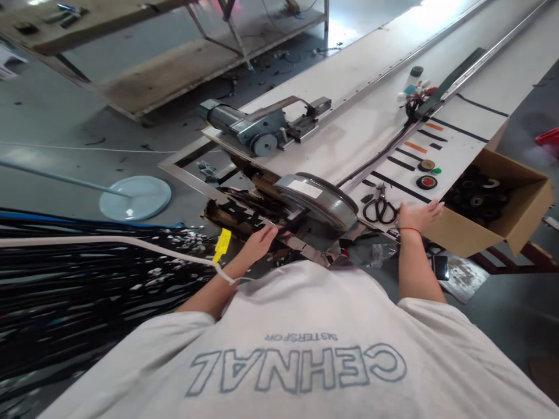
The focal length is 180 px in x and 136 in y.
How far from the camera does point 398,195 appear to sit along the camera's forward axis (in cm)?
49.4

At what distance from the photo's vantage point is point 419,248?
1.129 ft

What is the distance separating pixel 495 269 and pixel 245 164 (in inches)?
61.42

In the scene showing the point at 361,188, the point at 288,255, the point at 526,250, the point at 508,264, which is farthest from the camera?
the point at 288,255

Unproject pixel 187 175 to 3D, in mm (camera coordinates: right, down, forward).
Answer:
(-282, -144, 695)

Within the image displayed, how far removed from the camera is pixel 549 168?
110.1cm

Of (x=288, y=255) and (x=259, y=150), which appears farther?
(x=288, y=255)

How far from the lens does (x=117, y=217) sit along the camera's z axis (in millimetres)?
1888

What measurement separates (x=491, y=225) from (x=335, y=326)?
0.95m

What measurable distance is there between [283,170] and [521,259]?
48.23 inches

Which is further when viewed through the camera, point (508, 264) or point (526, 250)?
point (508, 264)

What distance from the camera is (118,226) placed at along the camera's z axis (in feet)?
3.89

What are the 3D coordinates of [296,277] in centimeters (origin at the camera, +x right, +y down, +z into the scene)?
(3.9, 20.2, 42.3)

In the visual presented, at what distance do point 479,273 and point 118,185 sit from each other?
2733 mm

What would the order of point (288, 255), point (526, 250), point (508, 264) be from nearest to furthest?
point (526, 250), point (508, 264), point (288, 255)

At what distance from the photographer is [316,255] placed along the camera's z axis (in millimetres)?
515

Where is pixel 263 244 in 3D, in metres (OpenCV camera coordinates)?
(-0.031, 0.103, 0.441)

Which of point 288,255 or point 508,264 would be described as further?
point 288,255

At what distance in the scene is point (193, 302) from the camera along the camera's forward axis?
382mm

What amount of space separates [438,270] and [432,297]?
34.33 inches

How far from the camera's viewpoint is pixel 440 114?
0.55 m

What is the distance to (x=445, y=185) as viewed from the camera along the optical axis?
1.524 feet

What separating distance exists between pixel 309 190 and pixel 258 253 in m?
0.22
